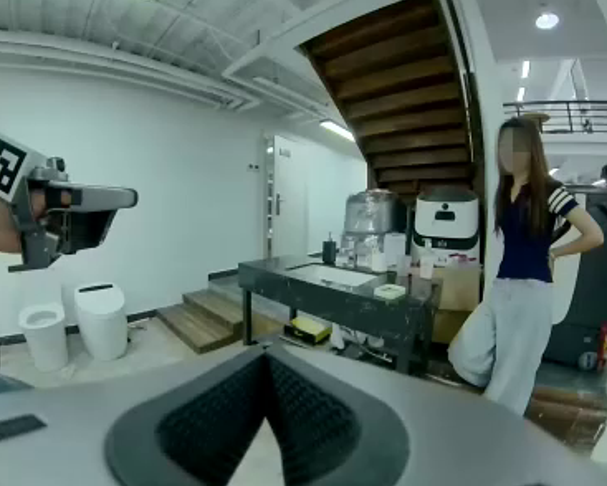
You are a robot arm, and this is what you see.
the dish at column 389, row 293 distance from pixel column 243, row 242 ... 272 cm
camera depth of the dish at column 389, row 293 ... 97 cm
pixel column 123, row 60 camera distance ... 155 cm
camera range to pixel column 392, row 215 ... 248 cm
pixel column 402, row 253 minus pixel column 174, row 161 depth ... -53 cm
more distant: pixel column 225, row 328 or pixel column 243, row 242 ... pixel column 243, row 242
